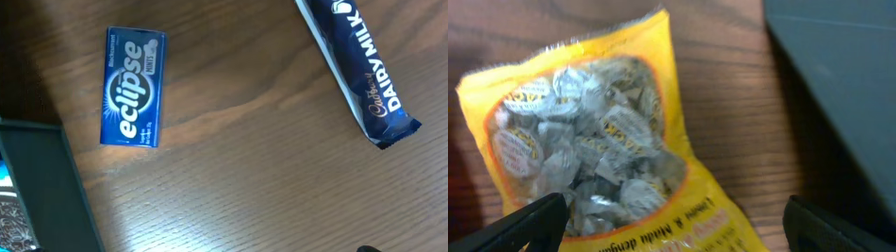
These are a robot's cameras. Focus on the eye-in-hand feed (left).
Physically, the blue Eclipse mint tin near column 133, row 86 is about 7.7 cm in length.
The blue Eclipse mint tin near column 133, row 86 is roughly 3.7 cm across.
Along the camera's viewing axis, the blue Eclipse mint tin near column 133, row 86 is 20.2 cm out.
The depth of the Dairy Milk bar near column 362, row 68 is 21.0 cm.
